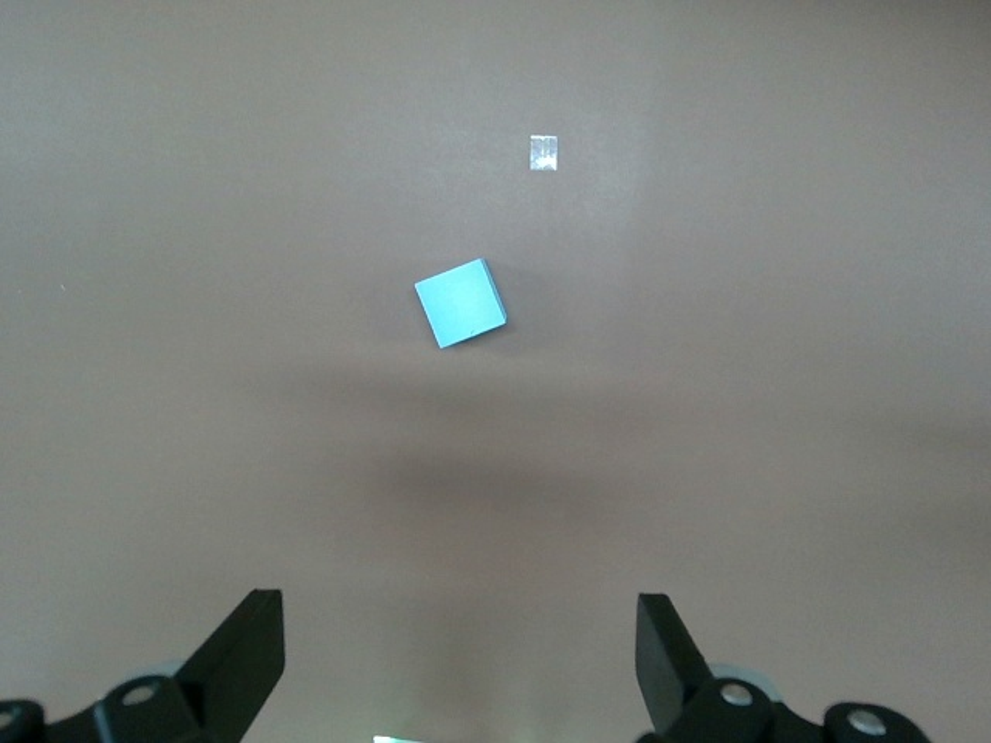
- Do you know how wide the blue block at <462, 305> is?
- About 6.4cm across.
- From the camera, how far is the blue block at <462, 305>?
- About 52.3cm.
